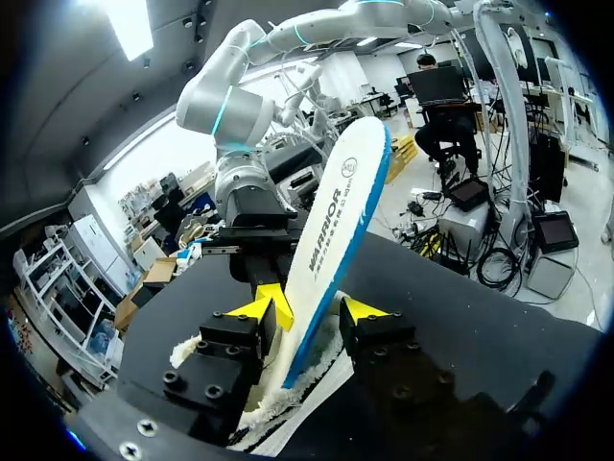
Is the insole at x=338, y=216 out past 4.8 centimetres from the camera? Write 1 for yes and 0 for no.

1

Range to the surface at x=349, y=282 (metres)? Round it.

About 0.25 metres.

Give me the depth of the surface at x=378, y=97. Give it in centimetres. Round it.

It's roughly 506 centimetres from the lens.

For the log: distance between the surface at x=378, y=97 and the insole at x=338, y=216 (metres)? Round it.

Somewhere around 6.65 metres.

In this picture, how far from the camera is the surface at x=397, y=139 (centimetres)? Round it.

Maybe 230 centimetres.

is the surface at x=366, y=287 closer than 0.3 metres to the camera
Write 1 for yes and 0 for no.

1

